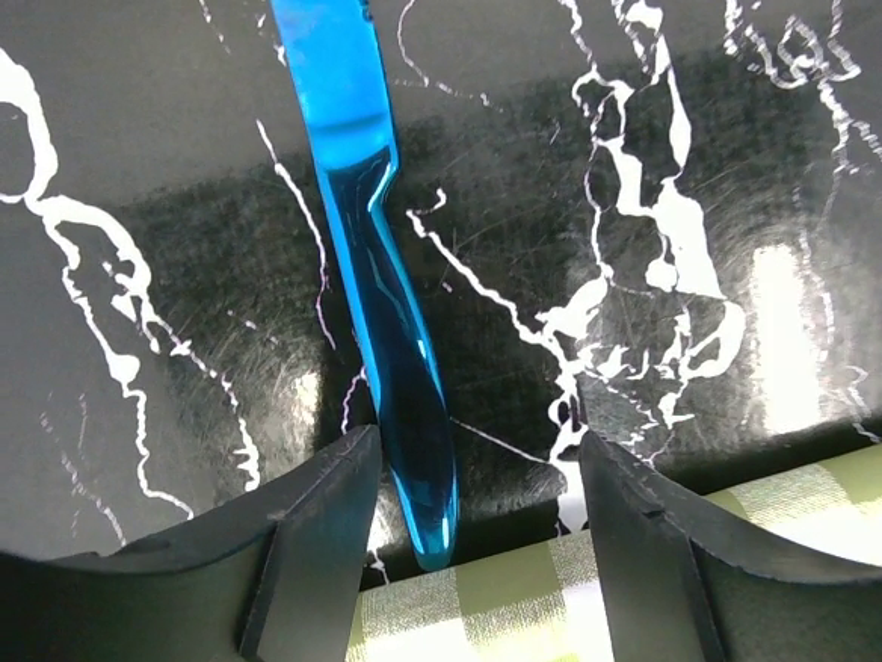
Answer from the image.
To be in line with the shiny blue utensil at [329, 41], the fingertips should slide 3.3 centimeters to the left.
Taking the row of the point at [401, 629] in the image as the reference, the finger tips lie above it.
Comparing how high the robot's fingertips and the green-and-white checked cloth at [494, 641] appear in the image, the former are higher.
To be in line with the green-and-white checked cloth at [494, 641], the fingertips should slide 0.4 centimeters to the right.
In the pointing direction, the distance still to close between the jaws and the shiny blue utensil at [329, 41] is 5.8 centimeters.
